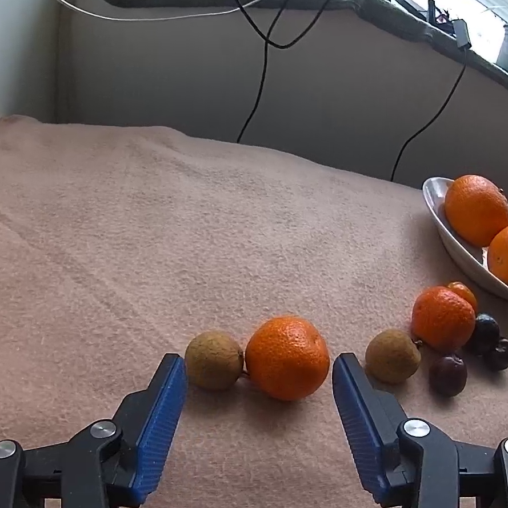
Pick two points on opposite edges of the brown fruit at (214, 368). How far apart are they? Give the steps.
Real size: about 2.5 cm
Edges: (211, 330), (216, 390)
Size in pixels = sqrt((216 - 211)^2 + (390 - 330)^2) = 60 px
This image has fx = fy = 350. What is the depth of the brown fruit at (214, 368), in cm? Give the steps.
Distance from the camera = focal length * real size / size in pixels = 350 * 2.5 / 60 = 14.6 cm
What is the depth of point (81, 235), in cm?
18.4
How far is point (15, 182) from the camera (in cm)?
20.0
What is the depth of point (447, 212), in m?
0.293
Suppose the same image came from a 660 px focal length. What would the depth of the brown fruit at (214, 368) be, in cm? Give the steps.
Distance from the camera = focal length * real size / size in pixels = 660 * 2.5 / 60 = 27.5 cm
